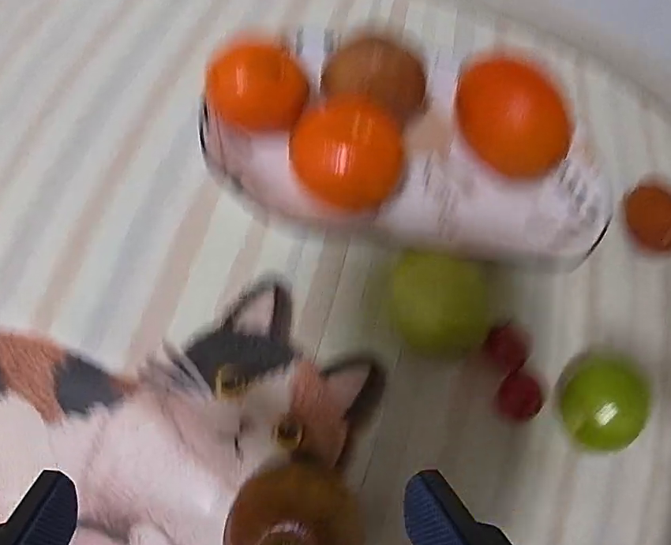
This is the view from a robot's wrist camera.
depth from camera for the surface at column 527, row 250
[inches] The range from the camera to the surface at column 527, row 250 is 11.2 in.
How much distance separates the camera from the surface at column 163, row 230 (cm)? The camera is separated from the surface at column 163, row 230 by 26.9 cm.
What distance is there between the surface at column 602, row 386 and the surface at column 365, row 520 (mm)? In the real scene, the surface at column 602, row 386 and the surface at column 365, row 520 are separated by 148 mm, point to point.
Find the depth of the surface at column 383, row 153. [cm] The surface at column 383, row 153 lies at roughly 24.6 cm from the camera.
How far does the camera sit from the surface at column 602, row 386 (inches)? The z-distance from the camera to the surface at column 602, row 386 is 9.1 in.
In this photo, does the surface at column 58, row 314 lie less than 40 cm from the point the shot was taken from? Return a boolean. true
